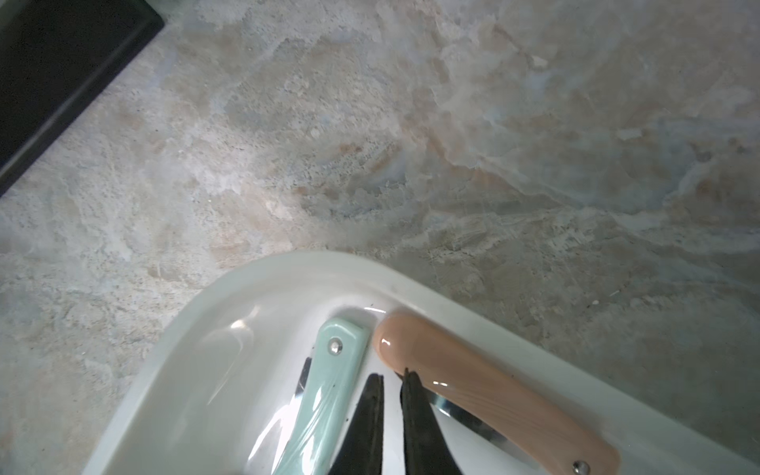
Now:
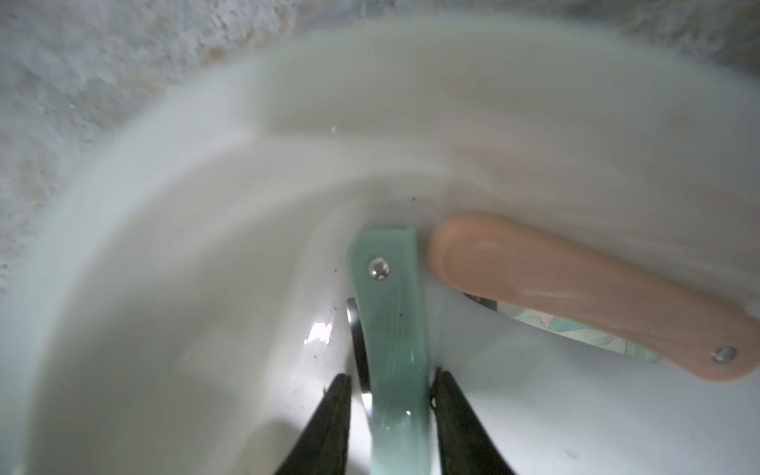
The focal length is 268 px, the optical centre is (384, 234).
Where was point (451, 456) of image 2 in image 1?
on the gripper
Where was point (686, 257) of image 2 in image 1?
[592, 381]
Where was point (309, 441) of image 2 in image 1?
on the gripper
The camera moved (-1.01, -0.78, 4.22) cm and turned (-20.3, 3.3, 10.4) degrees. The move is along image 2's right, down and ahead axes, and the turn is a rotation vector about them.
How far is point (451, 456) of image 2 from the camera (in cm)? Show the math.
Same point in image 1: it moves with the camera, so can't triangulate
Depth ≈ 7.2 cm
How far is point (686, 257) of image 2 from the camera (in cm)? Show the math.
Same point in image 1: (592, 381)
Lens distortion: small, but non-square pixels can throw off triangulation
Depth ≈ 8.3 cm
